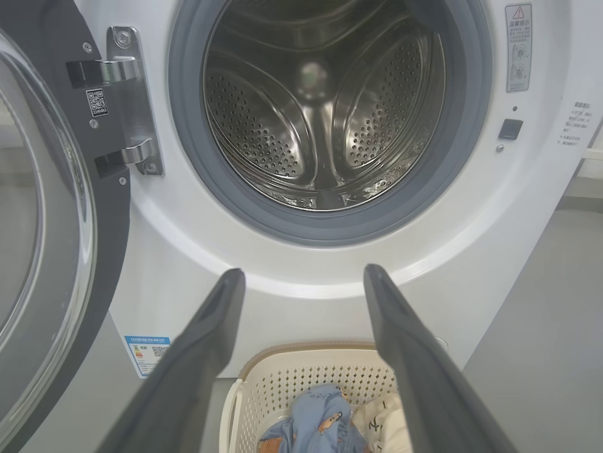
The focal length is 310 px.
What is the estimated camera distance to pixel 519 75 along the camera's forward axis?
1.041ft

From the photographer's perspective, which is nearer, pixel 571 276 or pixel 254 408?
pixel 254 408

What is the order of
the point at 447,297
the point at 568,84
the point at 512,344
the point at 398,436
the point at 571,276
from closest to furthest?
the point at 568,84
the point at 398,436
the point at 447,297
the point at 512,344
the point at 571,276

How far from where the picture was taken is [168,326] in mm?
471

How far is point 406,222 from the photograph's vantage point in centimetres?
40.6

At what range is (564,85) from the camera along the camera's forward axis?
0.306 m

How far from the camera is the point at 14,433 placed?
7.90 inches

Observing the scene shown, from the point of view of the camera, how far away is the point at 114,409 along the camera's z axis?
0.498m

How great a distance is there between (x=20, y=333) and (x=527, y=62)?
0.515 m

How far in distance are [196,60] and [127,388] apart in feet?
1.771

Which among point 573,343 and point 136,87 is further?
point 573,343

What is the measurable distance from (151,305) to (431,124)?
44.8 centimetres

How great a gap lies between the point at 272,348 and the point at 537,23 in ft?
1.664

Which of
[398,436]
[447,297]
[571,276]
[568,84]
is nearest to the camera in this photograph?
[568,84]

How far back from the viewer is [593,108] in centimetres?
31.6

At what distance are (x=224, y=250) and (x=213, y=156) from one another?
0.421 feet

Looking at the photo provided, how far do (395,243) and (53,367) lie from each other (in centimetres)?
38.1

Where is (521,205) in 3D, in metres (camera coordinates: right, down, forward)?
(0.278, -0.027, 0.375)

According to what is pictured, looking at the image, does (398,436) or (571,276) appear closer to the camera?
(398,436)

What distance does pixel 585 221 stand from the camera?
118.7 centimetres

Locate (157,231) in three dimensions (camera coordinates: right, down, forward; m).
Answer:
(-0.178, 0.007, 0.387)

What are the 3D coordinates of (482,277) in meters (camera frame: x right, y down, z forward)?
(0.264, 0.075, 0.433)

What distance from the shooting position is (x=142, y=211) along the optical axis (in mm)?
377
